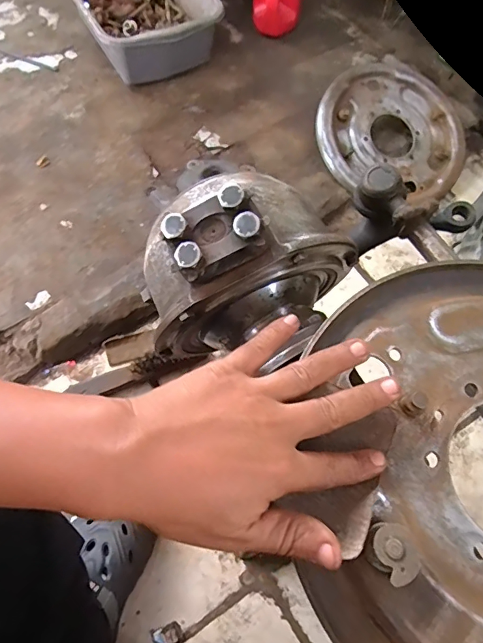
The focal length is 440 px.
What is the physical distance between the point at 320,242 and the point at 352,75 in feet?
2.142

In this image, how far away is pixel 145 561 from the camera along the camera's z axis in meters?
0.568

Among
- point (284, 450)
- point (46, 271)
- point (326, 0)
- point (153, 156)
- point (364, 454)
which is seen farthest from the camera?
point (326, 0)

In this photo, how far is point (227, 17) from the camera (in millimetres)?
970

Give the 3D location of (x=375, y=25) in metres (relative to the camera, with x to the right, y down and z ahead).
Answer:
(0.299, -0.660, 0.992)

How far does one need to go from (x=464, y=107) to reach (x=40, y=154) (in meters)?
0.829

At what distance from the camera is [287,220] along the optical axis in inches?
13.73

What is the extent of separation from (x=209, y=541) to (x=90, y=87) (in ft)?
3.051

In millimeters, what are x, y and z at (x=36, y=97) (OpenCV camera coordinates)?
(-403, -441, 875)

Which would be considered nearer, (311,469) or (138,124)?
(311,469)

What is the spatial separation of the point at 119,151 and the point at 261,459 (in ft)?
2.491

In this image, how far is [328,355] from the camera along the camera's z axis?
0.274 m

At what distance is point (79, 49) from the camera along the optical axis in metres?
0.932

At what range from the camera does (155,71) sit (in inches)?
33.97

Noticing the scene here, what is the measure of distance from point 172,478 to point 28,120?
87.6cm

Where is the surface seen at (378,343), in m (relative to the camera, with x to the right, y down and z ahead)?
(0.096, 0.015, 0.312)

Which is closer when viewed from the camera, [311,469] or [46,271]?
[311,469]

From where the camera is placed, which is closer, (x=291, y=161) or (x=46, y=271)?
(x=46, y=271)

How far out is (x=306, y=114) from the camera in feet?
2.941

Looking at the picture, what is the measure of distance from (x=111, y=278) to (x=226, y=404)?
21.20 inches

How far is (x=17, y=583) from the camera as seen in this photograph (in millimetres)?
338

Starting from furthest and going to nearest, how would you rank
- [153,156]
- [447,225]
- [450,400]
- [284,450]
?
1. [153,156]
2. [447,225]
3. [450,400]
4. [284,450]

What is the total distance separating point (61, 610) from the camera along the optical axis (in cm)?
40.1
